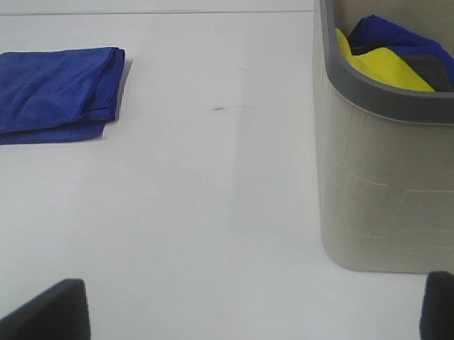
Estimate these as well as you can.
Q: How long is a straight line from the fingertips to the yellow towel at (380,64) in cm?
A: 40.0cm
